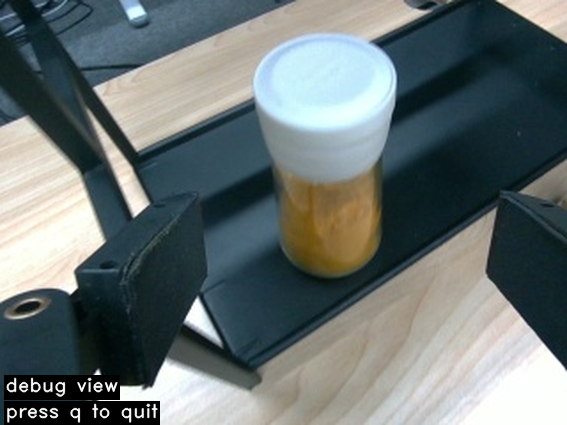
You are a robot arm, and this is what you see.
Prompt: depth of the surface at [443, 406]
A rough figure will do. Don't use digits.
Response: twenty-two centimetres

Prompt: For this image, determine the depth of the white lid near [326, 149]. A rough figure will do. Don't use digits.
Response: seventeen centimetres

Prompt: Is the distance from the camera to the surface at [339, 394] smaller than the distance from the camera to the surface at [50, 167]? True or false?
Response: true

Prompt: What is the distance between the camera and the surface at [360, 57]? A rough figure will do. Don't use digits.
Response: eighteen centimetres

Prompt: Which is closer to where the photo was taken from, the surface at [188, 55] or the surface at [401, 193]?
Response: the surface at [401, 193]

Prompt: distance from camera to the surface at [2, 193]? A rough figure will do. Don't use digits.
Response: thirty-nine centimetres

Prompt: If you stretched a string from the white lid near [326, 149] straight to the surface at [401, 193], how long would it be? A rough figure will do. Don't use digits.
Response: fifteen centimetres

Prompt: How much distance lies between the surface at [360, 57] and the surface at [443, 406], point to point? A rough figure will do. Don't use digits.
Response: twenty centimetres

